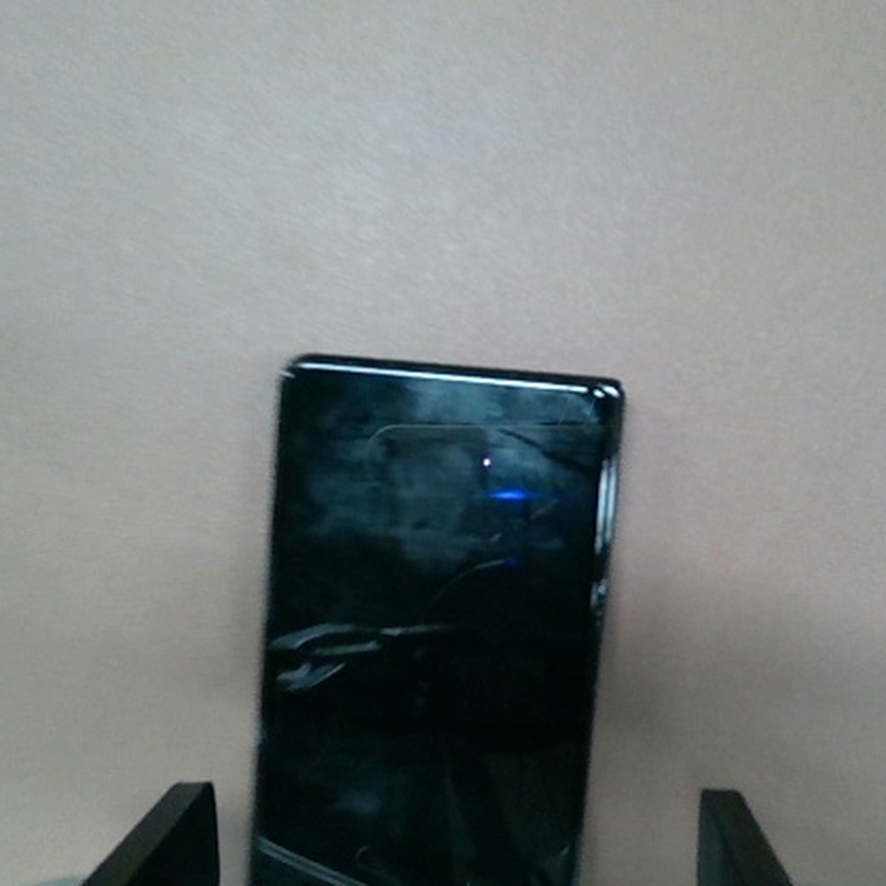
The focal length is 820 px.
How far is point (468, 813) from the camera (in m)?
0.172
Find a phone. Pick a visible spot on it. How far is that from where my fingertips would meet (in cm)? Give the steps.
Where the fingertips would meet: pixel (465, 808), depth ≈ 16.4 cm
Phone: pixel (440, 679), depth ≈ 17.0 cm
Forward = object depth - fingertip depth = 17.0 - 16.4 = 0.6 cm
Right of the fingertips ≈ -0.5 cm
Down from the fingertips ≈ -2.5 cm
Straight-line distance = √(forward² + right² + down²) = √(0.6² + (-0.5)² + (-2.5)²) = 2.6 cm
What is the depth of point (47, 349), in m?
0.178
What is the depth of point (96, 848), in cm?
18.8
